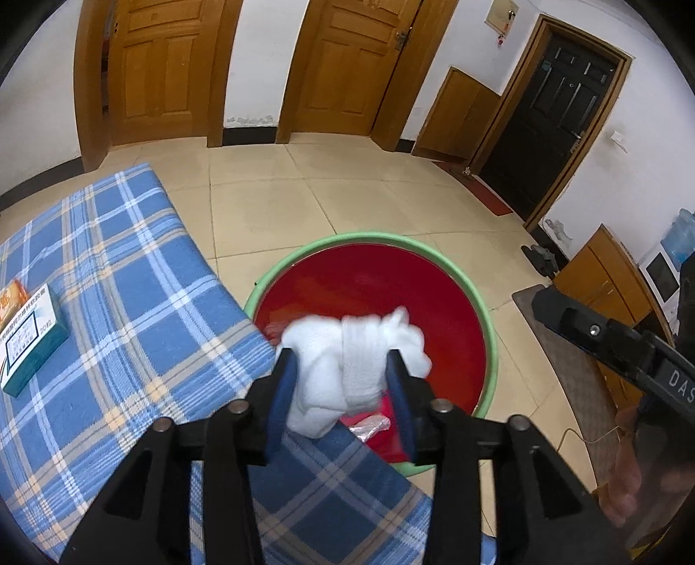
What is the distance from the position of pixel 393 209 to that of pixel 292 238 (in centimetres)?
62.1

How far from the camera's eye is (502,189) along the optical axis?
7.044 feet

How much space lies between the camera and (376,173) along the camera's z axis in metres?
1.606

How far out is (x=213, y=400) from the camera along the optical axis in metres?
0.131

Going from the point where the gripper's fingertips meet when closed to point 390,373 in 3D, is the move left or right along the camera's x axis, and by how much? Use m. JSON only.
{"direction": "right", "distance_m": 0.019}

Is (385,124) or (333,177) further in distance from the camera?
(385,124)

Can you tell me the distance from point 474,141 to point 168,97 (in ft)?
8.578

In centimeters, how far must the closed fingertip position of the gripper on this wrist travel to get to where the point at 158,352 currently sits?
11.9

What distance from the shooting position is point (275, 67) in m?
1.104

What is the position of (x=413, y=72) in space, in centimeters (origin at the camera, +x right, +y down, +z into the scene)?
(51.1, -158.7, 145.3)

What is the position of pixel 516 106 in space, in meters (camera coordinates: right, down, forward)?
(1.643, -1.726, 1.707)

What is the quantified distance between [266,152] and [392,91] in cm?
115.3

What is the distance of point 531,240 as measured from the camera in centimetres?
179.5

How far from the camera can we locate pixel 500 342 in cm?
98.9

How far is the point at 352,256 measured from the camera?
30.5 cm

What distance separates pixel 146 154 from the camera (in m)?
1.173

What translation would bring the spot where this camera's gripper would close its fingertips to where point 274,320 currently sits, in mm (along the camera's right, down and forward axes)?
(-69, -2, 127)

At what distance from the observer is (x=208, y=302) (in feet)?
0.554

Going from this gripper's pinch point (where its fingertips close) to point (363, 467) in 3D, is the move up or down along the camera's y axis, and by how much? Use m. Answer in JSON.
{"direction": "down", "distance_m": 0.070}

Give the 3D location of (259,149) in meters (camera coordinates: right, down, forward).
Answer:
(-0.527, -0.857, 1.446)

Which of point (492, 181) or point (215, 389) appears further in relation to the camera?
point (492, 181)

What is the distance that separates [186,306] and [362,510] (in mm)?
172

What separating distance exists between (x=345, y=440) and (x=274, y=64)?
1.705 m

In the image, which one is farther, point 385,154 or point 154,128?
point 385,154

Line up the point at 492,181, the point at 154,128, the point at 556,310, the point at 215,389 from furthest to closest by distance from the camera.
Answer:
the point at 492,181 > the point at 154,128 > the point at 215,389 > the point at 556,310

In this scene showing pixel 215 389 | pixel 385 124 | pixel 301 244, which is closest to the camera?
pixel 215 389

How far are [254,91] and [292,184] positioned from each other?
26.75 inches
